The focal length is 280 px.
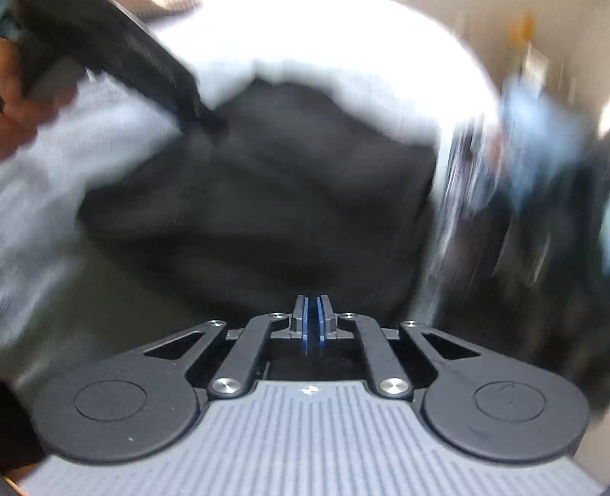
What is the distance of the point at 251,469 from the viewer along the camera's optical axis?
0.119 feet

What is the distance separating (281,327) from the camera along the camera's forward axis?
0.099 m

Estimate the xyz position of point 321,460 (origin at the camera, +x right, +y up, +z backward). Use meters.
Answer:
(0.002, -0.039, -0.039)

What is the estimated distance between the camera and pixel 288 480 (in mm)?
35

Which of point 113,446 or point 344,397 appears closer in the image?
point 113,446

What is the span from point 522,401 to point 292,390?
5.5cm

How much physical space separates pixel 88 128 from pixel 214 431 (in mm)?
310

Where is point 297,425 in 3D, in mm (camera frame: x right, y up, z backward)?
(-3, -37, -48)

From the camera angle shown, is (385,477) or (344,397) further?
(344,397)

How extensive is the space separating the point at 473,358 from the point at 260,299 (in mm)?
135

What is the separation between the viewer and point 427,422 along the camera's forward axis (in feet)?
0.153

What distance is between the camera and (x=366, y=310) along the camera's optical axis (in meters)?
0.181

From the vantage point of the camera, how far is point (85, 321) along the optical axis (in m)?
0.131

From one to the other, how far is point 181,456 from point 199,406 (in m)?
0.015

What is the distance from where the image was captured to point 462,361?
0.065 m

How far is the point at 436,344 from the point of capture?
0.078m

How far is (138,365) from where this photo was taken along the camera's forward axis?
2.38 inches

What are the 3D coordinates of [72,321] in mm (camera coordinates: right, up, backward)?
(-149, -50, -126)

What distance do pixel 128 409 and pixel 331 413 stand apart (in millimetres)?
45
